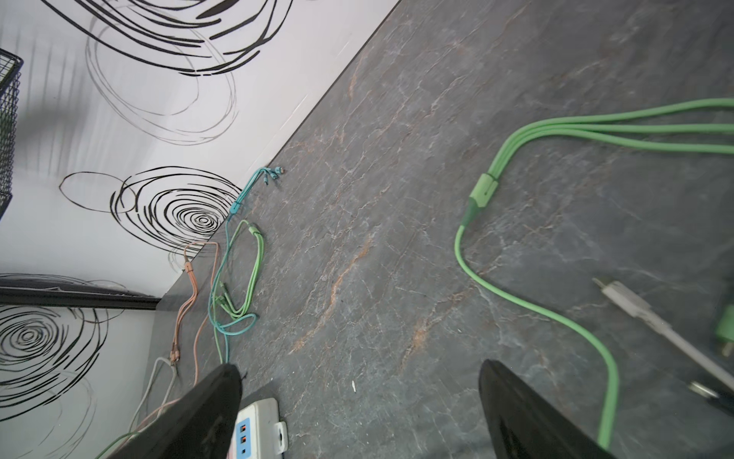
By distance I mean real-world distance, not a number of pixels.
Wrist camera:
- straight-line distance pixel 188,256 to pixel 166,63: 51.5 centimeters.
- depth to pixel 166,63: 38.0 centimeters.
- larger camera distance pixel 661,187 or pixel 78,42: Pixel 78,42.
